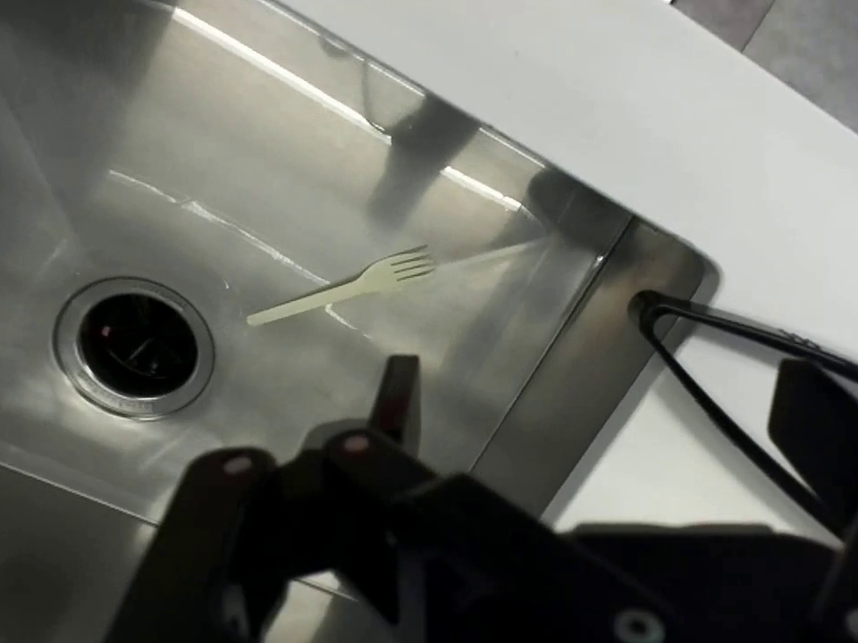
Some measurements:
If this photo were flipped left-to-right, on which side would the drain appear, left or right? Right.
Moving sideways, through which edge could the drain leave the frame after the shorter trip: left or right? Left.
